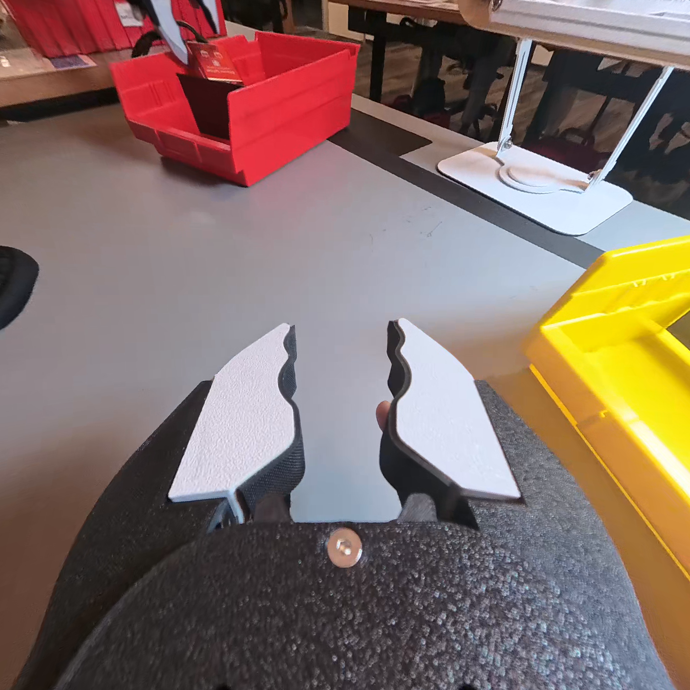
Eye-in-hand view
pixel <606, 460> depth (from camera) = 0.17 meters
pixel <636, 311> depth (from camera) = 0.21 meters
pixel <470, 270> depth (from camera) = 0.30 meters
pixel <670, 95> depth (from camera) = 1.03 meters
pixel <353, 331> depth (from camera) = 0.26 meters
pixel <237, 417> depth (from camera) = 0.08 meters
